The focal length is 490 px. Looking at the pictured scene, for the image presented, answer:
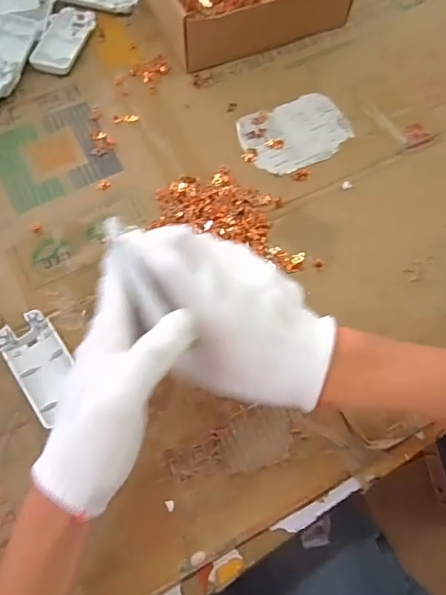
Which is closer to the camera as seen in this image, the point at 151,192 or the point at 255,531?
the point at 255,531

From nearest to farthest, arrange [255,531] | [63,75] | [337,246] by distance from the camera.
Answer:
[255,531]
[337,246]
[63,75]

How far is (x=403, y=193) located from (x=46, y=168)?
1.171ft

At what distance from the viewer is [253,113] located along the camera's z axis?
0.516 m

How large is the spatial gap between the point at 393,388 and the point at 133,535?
222mm

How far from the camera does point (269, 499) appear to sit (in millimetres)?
391

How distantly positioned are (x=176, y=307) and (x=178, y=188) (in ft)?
0.712

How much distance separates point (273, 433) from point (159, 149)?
297mm

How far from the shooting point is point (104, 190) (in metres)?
0.477

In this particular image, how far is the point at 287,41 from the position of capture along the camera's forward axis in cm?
55.3

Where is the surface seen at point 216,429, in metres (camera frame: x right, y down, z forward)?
(-0.005, 0.107, 0.407)

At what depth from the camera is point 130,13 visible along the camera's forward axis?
560 millimetres

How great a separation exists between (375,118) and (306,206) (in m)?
0.140

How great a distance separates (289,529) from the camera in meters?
0.388

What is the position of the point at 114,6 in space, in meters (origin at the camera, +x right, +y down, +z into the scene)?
(-0.127, -0.341, 0.558)

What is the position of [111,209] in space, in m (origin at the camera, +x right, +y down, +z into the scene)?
(-0.107, -0.085, 0.469)

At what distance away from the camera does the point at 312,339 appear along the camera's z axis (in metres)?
0.311

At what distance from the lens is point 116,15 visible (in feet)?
1.829

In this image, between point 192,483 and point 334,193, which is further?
point 334,193

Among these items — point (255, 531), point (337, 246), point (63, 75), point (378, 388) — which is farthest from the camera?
point (63, 75)

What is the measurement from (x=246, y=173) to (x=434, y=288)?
0.210m

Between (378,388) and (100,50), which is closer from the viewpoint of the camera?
(378,388)

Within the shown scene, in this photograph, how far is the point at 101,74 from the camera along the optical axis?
20.89 inches
